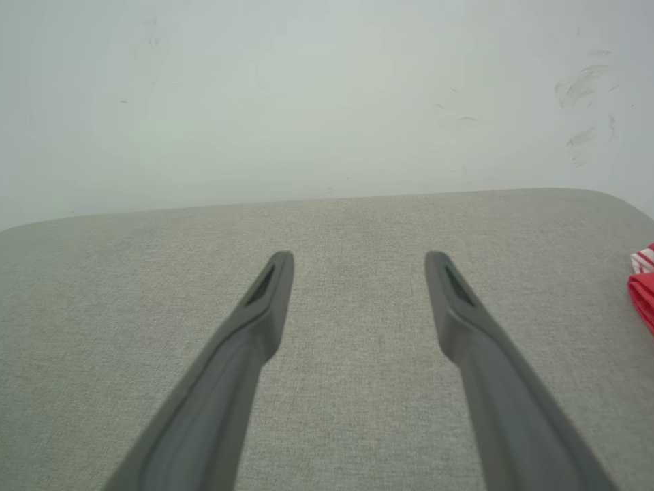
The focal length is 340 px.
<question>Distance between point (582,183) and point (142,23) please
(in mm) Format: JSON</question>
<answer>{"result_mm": 867}</answer>
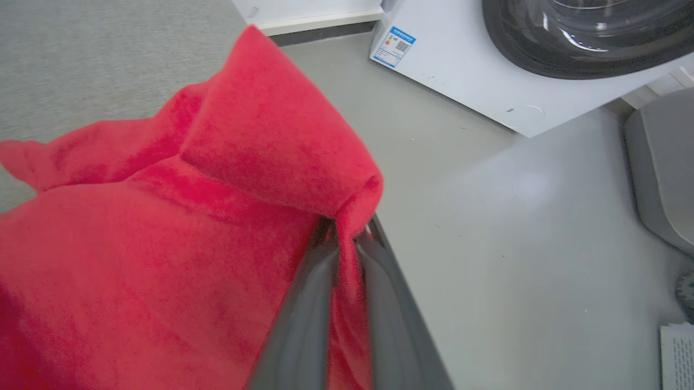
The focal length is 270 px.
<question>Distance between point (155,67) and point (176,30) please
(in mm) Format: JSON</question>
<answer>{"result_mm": 44}</answer>
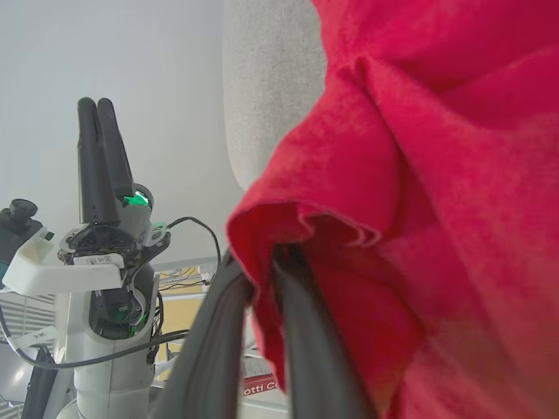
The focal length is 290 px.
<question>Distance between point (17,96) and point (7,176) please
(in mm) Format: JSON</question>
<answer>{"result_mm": 158}</answer>
